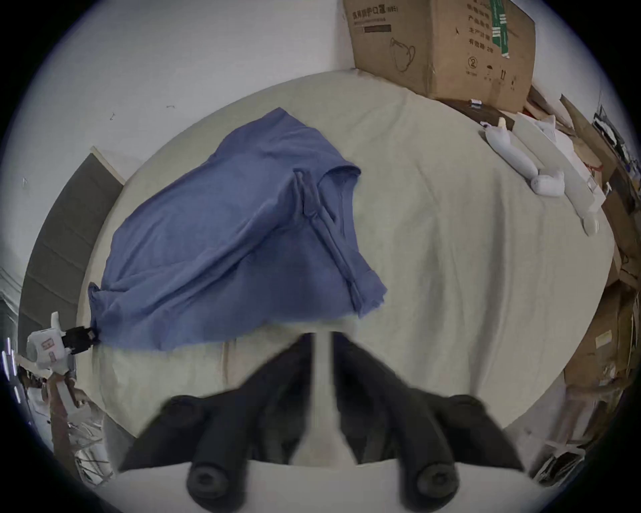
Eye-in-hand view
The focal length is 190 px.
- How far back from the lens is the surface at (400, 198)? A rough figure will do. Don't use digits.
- One hundred ninety-five millimetres.
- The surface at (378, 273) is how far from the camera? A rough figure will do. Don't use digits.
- One hundred sixty-five millimetres.
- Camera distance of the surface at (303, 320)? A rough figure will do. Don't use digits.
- One hundred fifty-eight millimetres.
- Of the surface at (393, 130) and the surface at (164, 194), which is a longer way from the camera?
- The surface at (164, 194).
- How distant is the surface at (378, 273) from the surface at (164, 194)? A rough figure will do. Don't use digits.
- Four hundred forty millimetres.
